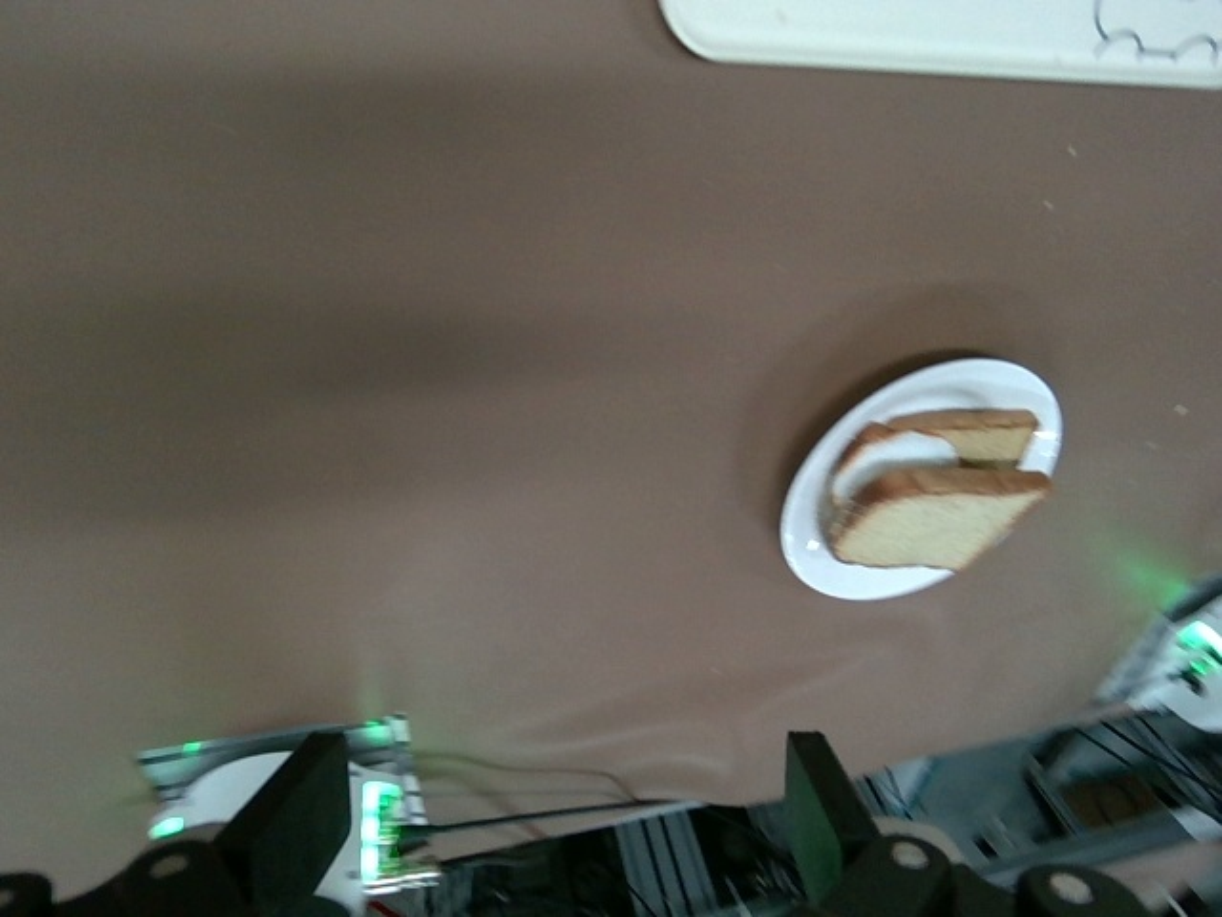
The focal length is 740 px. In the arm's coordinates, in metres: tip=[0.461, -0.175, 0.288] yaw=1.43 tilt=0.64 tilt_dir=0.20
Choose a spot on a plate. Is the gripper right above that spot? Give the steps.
Plate: pixel (961, 383)
Going straight down, the gripper lands at: (455, 246)
Error right in the picture ≈ 0.315 m
Error up in the picture ≈ -0.124 m
Picture right, in the arm's axes = (cos(yaw), sin(yaw)) = (cos(1.43), sin(1.43)) = (0.140, 0.990)
Picture up, in the arm's axes = (-sin(yaw), cos(yaw)) = (-0.990, 0.140)
Move = error right × picture right + error up × picture up = 0.315 × (0.140, 0.990) + (-0.124) × (-0.990, 0.140) = (0.167, 0.294) m
Target = tip + move = (0.461, -0.175) + (0.167, 0.294) = (0.628, 0.119) m
Distance to move = √(0.167² + 0.294²) = 0.338 m
Lined up (within 0.02 m)? 0.338 ≥ 0.02, so no
